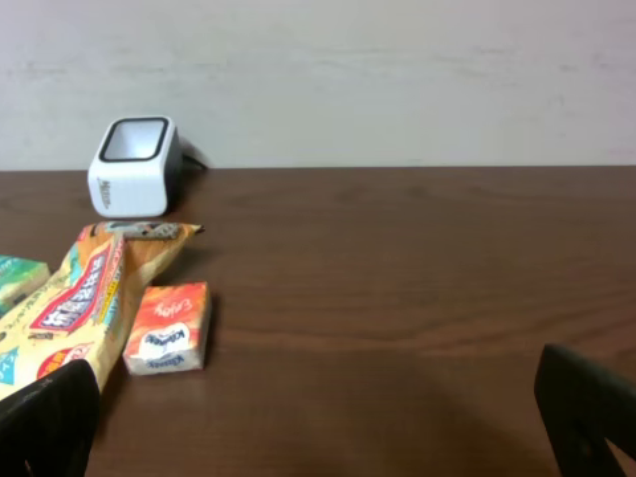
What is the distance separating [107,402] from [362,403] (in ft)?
0.551

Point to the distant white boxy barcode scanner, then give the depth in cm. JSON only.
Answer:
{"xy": [133, 167], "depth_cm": 47.1}

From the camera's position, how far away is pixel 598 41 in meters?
0.514

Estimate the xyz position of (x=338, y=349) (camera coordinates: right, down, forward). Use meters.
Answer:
(0.015, 0.081, 0.317)

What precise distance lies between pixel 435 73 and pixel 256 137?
0.247m

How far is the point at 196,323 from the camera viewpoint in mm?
300

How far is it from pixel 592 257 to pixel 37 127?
0.707 meters

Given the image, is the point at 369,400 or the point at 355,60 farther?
the point at 355,60

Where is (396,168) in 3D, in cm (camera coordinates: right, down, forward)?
(10.9, -9.7, 60.0)

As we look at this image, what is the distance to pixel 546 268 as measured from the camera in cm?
39.5

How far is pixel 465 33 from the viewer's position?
51.5 centimetres

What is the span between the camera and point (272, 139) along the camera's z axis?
59.4cm

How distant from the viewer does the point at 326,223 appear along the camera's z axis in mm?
475

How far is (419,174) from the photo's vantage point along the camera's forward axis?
22.86 inches

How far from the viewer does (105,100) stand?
1.881ft

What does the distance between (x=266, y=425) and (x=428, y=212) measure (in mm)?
310

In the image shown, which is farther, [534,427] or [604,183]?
[604,183]

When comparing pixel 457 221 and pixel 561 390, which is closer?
pixel 561 390
